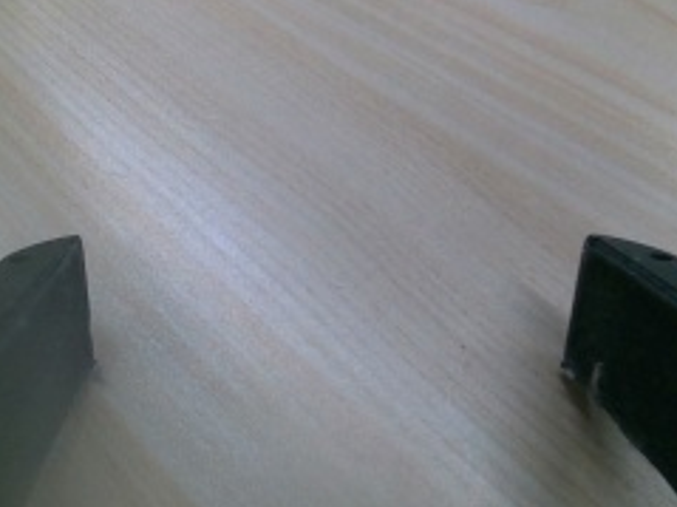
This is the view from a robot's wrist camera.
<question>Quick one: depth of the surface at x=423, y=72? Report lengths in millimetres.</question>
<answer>That's 135 millimetres.</answer>
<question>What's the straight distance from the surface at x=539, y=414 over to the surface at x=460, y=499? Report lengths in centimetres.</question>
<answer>About 1.9 centimetres, straight-line.</answer>
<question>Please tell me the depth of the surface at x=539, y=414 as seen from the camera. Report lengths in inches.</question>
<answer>About 4.1 inches from the camera.</answer>
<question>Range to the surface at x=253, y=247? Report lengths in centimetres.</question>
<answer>I'd say 11.2 centimetres.</answer>
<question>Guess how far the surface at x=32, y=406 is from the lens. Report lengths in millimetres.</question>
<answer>It's about 71 millimetres away.</answer>
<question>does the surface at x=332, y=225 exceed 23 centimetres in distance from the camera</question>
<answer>no</answer>
